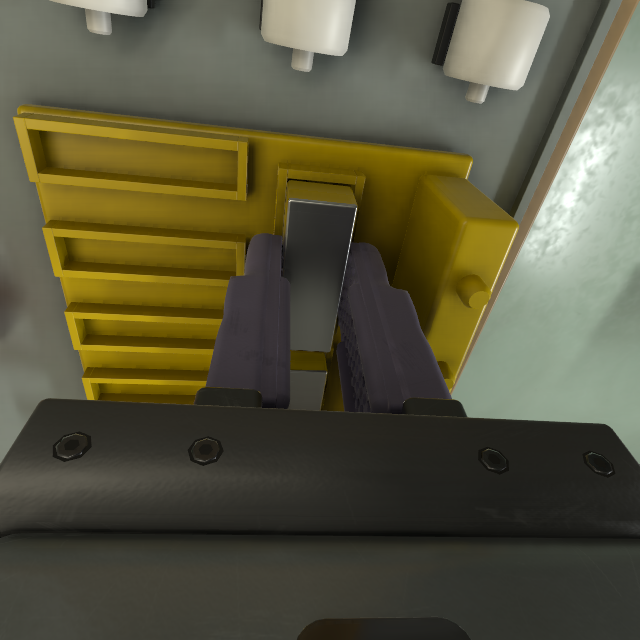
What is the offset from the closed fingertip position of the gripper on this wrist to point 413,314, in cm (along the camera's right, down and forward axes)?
(2.8, 1.5, -3.9)

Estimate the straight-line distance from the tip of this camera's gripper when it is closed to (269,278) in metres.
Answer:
0.036

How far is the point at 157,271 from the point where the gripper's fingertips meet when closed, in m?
0.058

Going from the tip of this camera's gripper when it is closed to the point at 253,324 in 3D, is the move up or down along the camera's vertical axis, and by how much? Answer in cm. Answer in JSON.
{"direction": "down", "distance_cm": 1.8}

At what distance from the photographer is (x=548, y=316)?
1.328 meters

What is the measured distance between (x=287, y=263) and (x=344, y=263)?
1.9 cm

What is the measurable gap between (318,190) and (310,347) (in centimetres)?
5.8

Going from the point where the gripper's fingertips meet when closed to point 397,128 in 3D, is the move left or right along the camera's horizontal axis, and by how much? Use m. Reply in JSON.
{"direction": "right", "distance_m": 0.030}

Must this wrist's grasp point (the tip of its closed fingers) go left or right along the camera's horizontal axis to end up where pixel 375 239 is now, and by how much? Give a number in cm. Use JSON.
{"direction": "right", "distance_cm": 2.4}

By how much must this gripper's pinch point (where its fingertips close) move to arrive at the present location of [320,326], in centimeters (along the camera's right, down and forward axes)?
(0.3, 1.9, 0.4)

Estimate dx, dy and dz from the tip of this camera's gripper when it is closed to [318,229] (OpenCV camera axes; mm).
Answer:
(3, -12, -18)

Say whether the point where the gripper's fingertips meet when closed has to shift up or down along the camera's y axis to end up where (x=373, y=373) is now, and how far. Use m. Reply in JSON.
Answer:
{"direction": "down", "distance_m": 0.029}

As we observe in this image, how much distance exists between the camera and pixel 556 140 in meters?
0.152

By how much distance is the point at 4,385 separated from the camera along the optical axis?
0.198 meters

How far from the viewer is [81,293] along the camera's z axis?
165 millimetres

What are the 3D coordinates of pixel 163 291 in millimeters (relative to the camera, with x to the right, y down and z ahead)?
(-62, -11, 168)

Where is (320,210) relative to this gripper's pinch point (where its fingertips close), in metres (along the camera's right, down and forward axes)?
(0.003, -0.017, -0.022)

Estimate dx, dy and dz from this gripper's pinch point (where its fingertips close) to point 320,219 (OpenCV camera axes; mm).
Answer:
(3, -15, -20)

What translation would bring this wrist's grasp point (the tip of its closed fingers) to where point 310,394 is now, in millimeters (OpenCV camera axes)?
(-1, 49, 30)

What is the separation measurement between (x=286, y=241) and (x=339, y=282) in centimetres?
2.4
